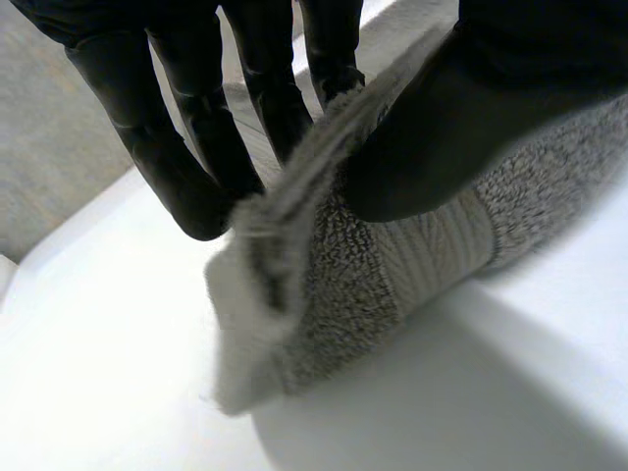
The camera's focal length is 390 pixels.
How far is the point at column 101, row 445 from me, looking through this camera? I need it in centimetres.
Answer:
22.5
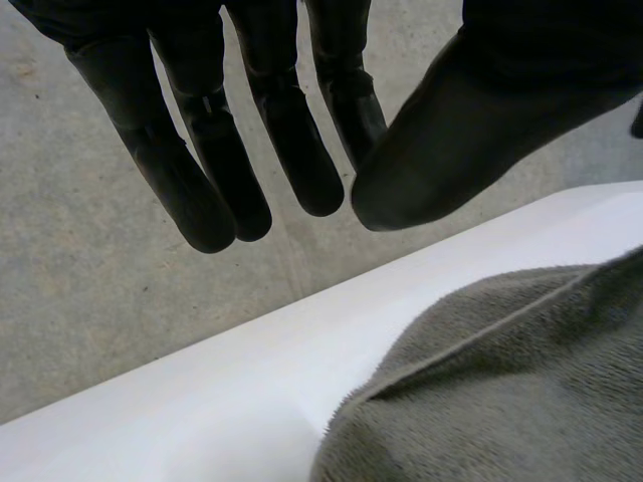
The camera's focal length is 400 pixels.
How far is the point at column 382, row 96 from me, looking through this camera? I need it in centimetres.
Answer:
67.4
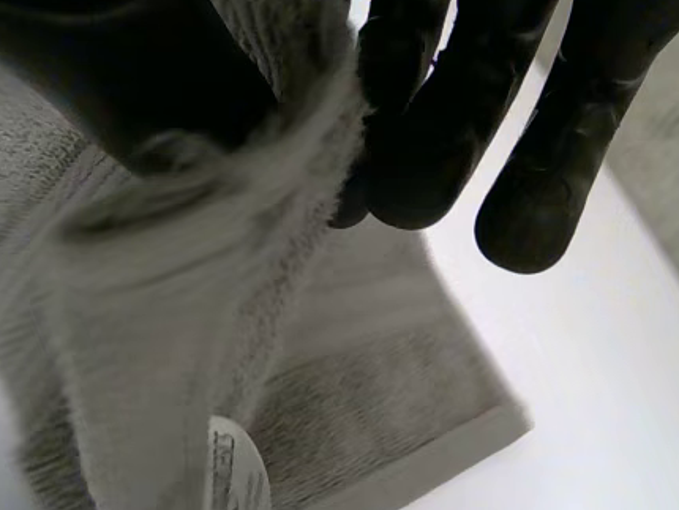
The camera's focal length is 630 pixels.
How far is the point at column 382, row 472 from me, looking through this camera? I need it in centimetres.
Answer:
32.4
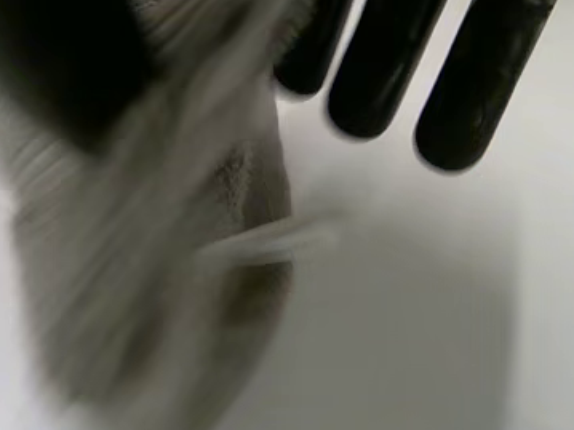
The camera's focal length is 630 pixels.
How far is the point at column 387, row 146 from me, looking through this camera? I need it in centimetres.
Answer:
30.8
